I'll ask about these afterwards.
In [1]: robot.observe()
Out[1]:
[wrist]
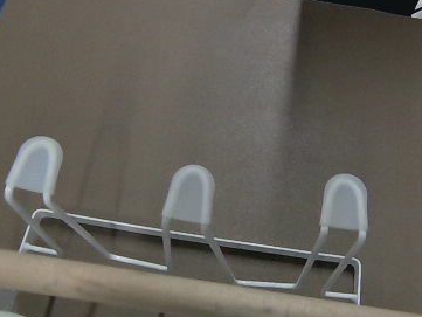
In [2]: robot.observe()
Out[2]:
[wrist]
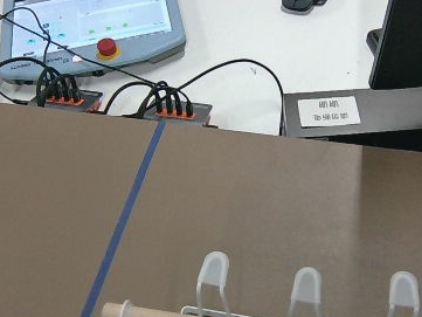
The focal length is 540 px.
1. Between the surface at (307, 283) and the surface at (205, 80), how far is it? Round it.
55cm
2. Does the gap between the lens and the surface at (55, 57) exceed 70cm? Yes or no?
Yes
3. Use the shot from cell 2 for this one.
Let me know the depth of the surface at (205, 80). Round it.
87cm
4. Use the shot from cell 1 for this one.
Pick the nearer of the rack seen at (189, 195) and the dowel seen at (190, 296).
The dowel
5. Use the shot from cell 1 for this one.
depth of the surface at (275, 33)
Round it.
46cm
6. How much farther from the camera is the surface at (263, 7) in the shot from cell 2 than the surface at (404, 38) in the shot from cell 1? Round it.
51cm
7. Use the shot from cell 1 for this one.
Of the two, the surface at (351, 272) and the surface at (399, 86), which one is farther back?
The surface at (399, 86)
